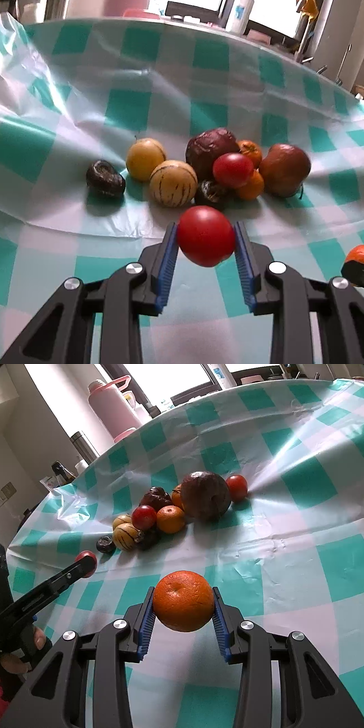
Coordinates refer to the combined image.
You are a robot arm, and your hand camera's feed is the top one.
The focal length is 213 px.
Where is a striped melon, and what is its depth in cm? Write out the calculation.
Pixel: (172, 184)
Opposite edges: (169, 207), (178, 160)
Span in pixels = √((178 − 169)² + (207 − 160)²) = 48 px
Actual span ≈ 4.4 cm
Distance from the camera = focal length × actual span / span in pixels = 213 × 4.4 / 48 = 19.5 cm
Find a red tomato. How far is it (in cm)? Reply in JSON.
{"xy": [206, 235], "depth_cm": 10.7}
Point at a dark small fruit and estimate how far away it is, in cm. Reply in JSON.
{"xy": [105, 179], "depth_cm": 17.9}
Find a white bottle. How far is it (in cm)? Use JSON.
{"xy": [240, 11], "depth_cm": 72.5}
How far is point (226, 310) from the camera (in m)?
0.136
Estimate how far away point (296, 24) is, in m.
0.898
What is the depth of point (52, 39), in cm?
20.8
